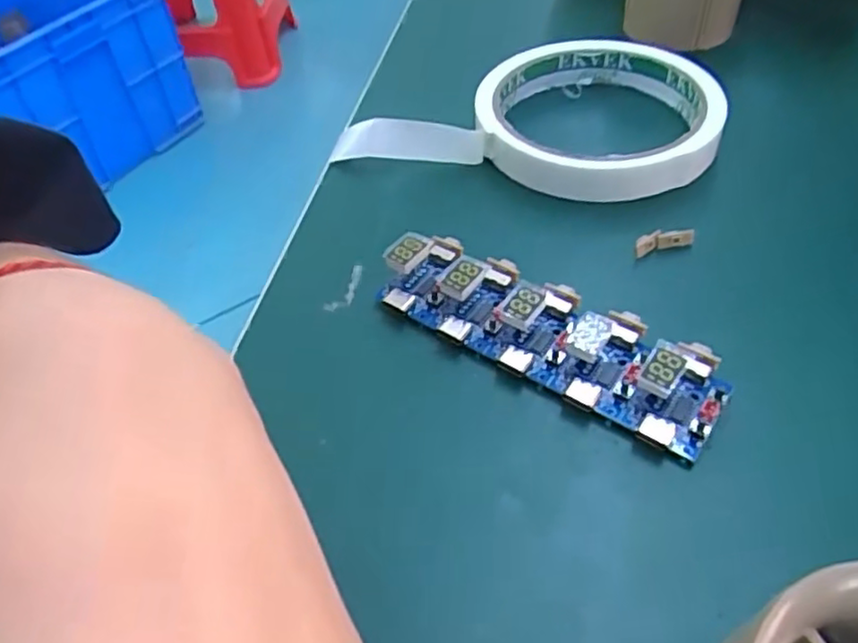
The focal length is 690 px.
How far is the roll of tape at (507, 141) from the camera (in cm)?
28.0
